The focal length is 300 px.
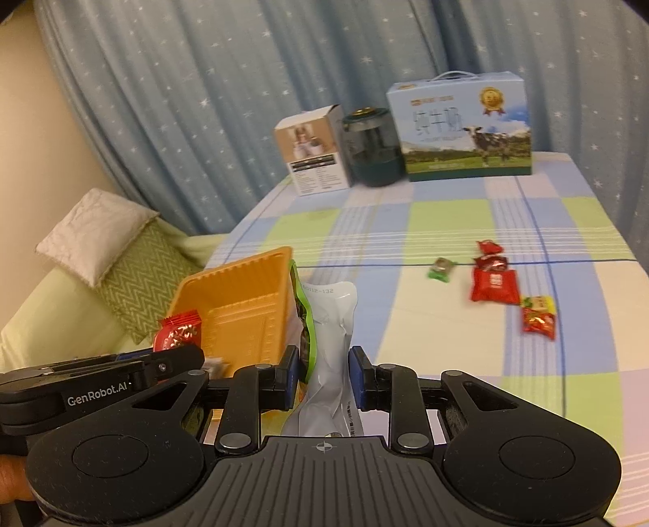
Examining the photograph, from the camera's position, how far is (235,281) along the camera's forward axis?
0.49 metres

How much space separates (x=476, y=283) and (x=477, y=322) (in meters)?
0.05

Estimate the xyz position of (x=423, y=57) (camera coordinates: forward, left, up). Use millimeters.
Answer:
(524, -223, 506)

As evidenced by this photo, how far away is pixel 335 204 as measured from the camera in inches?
25.31

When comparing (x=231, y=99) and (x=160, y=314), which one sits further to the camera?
(x=160, y=314)

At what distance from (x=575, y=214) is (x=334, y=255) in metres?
0.44

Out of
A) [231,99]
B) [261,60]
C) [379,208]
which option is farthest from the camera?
[231,99]

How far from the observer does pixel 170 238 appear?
127.7 cm

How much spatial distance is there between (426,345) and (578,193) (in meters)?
0.44

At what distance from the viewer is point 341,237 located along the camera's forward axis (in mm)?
545

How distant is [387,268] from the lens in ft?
1.47

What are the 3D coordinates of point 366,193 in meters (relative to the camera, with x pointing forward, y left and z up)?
(0.638, -0.091, 0.188)

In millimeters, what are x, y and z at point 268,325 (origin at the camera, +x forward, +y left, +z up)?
(444, 84, -67)

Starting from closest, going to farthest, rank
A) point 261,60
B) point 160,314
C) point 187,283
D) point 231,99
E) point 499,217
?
point 499,217 < point 187,283 < point 261,60 < point 231,99 < point 160,314

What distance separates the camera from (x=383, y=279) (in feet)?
1.43

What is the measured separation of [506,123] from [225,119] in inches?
33.63

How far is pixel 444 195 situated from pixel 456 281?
0.759 feet

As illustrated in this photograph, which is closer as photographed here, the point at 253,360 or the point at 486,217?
the point at 253,360

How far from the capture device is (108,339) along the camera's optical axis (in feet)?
3.45

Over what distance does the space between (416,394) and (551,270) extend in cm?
38.3

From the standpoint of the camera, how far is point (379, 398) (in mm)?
95

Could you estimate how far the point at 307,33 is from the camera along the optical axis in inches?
23.75
